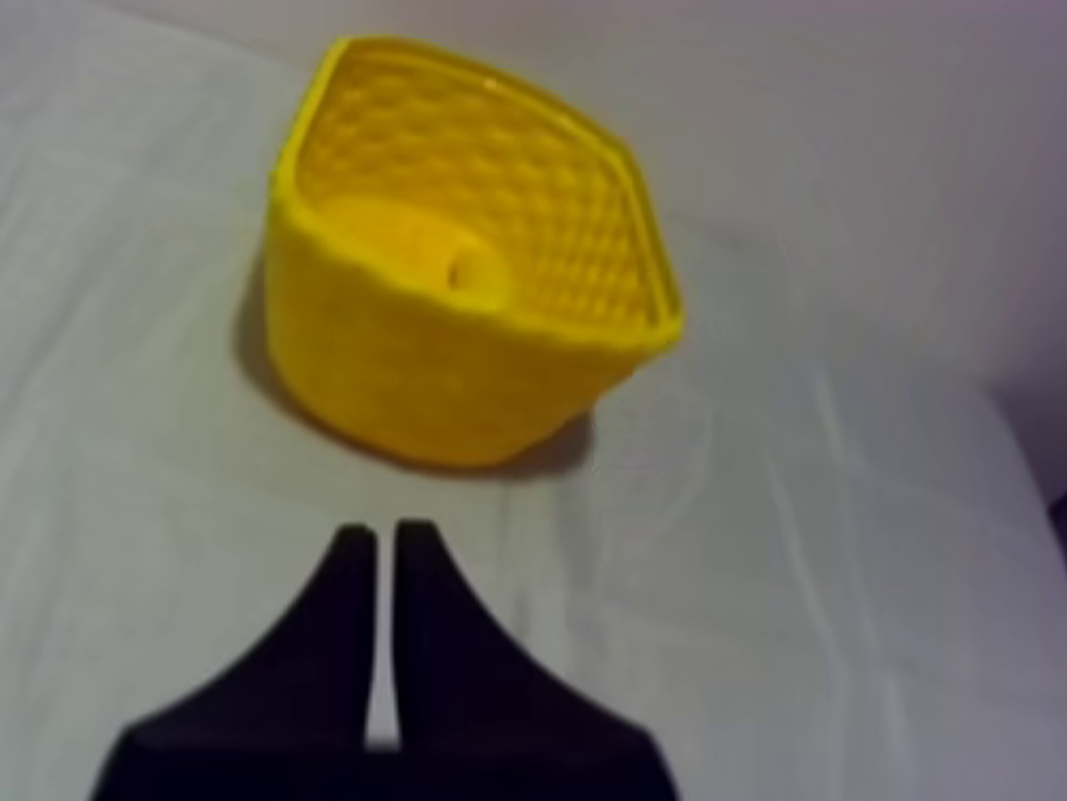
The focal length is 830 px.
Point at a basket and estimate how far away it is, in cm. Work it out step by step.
Location: (458, 384)
Edges: (269, 188), (658, 355)
Span in pixels = √((658 − 269)² + (355 − 188)²) = 423 px
Actual span ≈ 16.0 cm
Distance from the camera = focal length × actual span ÷ span in pixels = 830 × 16.0 ÷ 423 = 31.4 cm
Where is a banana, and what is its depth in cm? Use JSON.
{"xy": [414, 243], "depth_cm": 46.7}
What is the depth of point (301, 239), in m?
0.284
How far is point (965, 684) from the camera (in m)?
0.402
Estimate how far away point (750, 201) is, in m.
0.608
